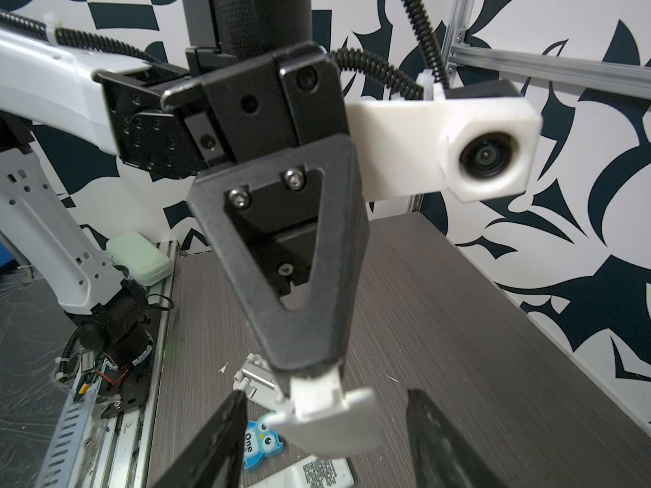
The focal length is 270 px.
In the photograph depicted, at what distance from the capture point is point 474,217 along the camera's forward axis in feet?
2.32

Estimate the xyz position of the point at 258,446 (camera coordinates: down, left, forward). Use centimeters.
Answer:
(26.1, 9.1, 37.4)

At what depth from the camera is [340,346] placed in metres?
0.07

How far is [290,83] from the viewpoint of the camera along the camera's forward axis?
9.6 cm

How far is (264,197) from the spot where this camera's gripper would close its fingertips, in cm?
7.1

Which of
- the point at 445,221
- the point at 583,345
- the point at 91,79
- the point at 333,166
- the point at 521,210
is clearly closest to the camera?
the point at 333,166

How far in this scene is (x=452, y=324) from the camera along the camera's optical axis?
0.55m

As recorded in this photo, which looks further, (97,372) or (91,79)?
(97,372)

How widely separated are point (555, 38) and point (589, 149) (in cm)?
19.3

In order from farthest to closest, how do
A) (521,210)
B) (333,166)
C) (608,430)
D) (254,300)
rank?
1. (521,210)
2. (608,430)
3. (333,166)
4. (254,300)

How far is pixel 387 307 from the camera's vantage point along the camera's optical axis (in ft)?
1.91

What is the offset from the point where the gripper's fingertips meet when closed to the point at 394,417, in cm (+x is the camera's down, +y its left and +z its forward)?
(20.1, -10.8, 32.6)

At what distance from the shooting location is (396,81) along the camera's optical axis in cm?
14.1

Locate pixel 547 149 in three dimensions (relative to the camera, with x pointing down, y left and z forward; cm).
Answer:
(-17.0, -42.9, 52.5)

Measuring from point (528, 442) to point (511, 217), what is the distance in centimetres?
41.2

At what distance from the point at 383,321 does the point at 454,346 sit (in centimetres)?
13.8

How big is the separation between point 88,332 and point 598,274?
81.6cm

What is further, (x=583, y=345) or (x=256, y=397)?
(x=583, y=345)

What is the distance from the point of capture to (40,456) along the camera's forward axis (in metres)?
0.38

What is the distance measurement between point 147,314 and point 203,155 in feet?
1.83

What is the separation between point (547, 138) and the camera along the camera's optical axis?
1.707 ft

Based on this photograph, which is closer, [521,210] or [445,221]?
[521,210]

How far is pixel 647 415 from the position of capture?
1.405 ft

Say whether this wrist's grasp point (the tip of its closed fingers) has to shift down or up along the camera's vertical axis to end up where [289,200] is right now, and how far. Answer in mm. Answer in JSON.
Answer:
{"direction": "up", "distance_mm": 67}

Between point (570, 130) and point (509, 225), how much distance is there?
0.665 ft

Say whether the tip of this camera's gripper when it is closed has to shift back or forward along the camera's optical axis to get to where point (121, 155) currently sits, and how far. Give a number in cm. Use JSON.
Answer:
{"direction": "forward", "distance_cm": 10.0}

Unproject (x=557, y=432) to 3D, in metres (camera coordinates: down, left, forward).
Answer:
(0.267, -0.353, 0.406)
